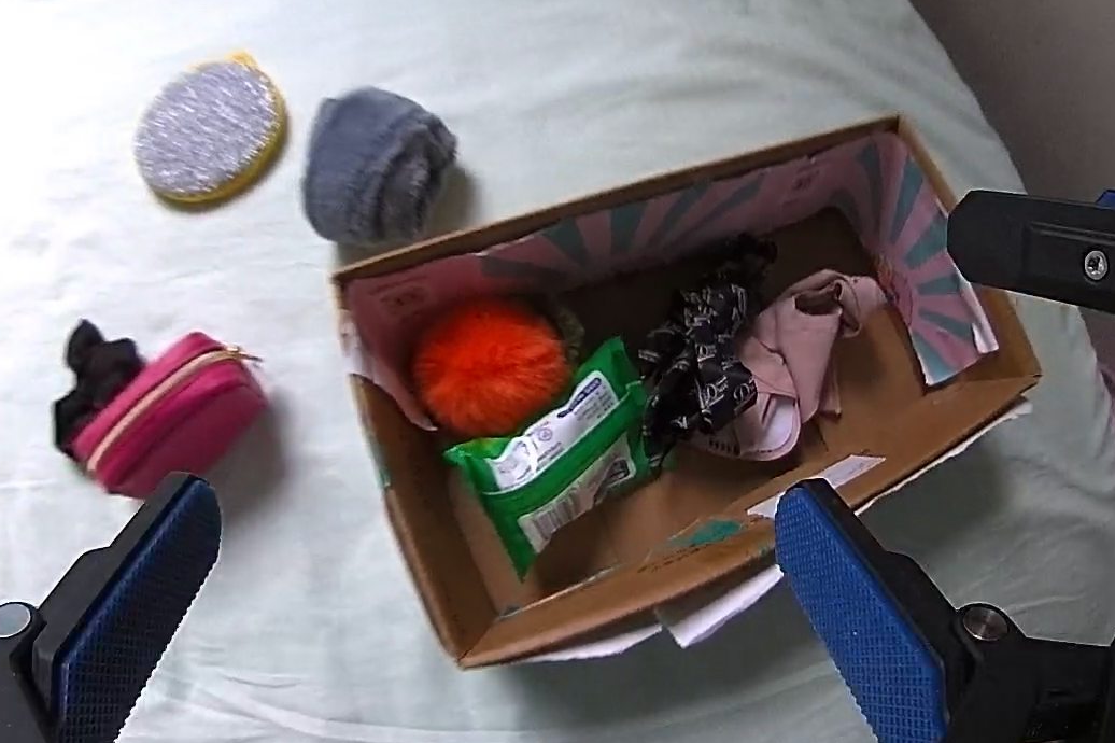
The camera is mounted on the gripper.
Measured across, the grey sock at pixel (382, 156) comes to 8 centimetres.
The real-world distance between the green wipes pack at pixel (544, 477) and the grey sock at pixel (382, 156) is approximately 18 centimetres.
